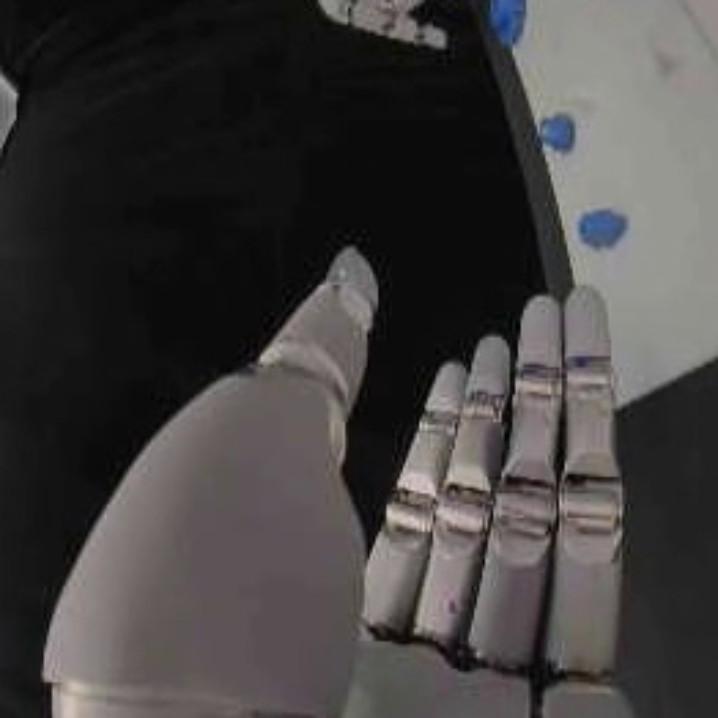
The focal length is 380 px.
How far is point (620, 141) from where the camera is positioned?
0.168 m

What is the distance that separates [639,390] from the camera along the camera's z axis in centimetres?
17.3

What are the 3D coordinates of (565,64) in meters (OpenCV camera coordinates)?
(0.143, -0.166, 0.212)

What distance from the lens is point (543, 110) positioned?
0.854 feet

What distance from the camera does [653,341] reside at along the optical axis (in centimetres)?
15.9

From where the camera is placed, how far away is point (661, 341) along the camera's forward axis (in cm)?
15.2

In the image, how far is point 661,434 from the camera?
0.156m

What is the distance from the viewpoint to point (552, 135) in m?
0.223

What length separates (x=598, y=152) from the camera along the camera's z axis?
0.193 metres

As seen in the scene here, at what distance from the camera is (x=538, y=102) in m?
0.268
